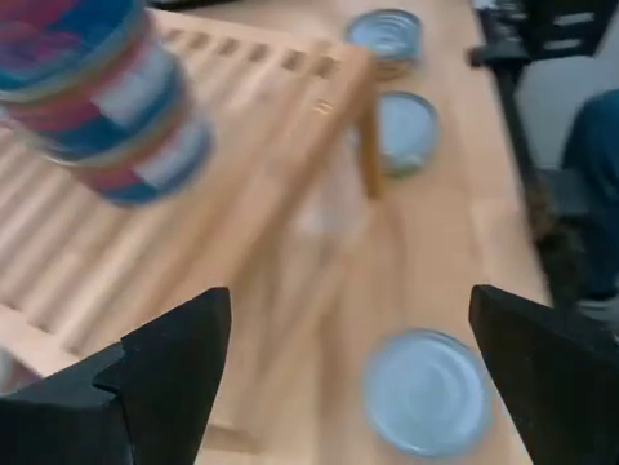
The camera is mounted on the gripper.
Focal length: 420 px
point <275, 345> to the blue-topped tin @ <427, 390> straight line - 131 mm
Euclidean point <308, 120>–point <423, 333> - 174 mm
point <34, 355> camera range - 202 mm
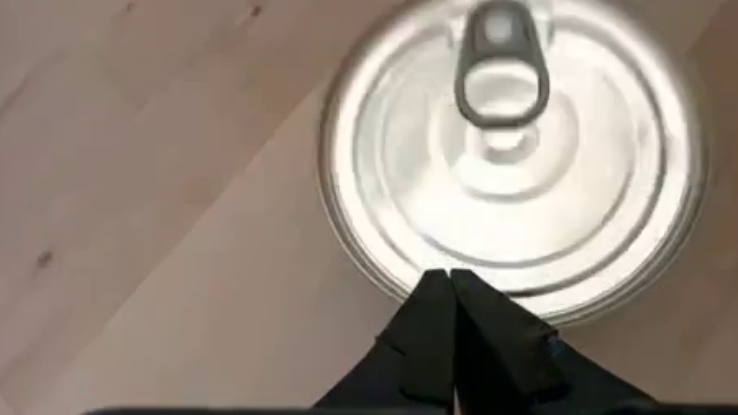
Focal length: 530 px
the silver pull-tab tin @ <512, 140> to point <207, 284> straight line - 100 mm
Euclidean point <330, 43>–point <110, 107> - 80 mm
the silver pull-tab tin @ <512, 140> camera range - 147 mm
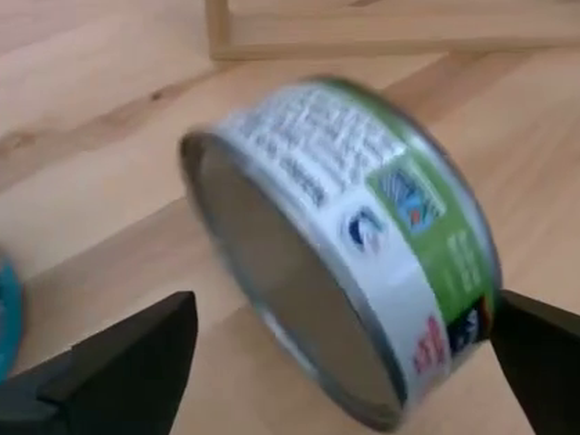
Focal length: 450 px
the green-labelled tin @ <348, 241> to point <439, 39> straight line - 161 mm
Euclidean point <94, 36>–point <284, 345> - 154 mm
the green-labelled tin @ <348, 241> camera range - 80 mm
